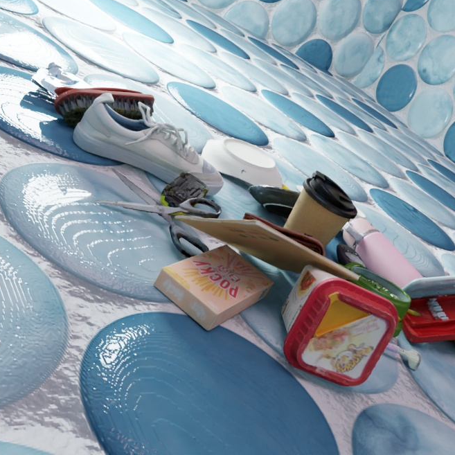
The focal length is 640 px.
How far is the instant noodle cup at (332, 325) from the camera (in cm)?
76.8
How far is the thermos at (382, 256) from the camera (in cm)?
111.2
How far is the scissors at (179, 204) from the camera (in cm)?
83.7
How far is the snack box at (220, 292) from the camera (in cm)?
76.5
